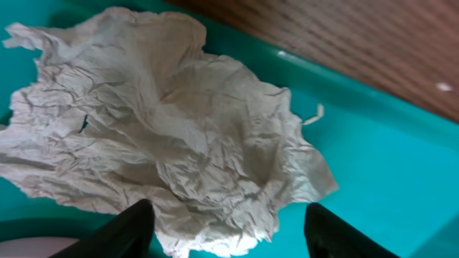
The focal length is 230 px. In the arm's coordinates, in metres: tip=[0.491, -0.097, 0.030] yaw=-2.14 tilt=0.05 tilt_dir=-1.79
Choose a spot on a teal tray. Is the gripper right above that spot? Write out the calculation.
Teal tray: pixel (388, 144)
Where the gripper would land: (226, 189)
Gap right in the image ~ 0.080 m
Gap up in the image ~ 0.017 m
Image right, in the arm's axes = (cos(yaw), sin(yaw)) = (cos(-2.14), sin(-2.14)) = (-0.539, -0.842)
Image up, in the arm's axes = (-sin(yaw), cos(yaw)) = (0.842, -0.539)
Move = gap right * image right + gap up * image up = 0.080 * (-0.539, -0.842) + 0.017 * (0.842, -0.539) = (-0.029, -0.077) m
Target = tip + move = (0.491, -0.097) + (-0.029, -0.077) = (0.462, -0.174) m
Distance to move = sqrt((-0.029)**2 + (-0.077)**2) = 0.082 m
Lined up (within 0.02 m)? 0.082 >= 0.02, so no
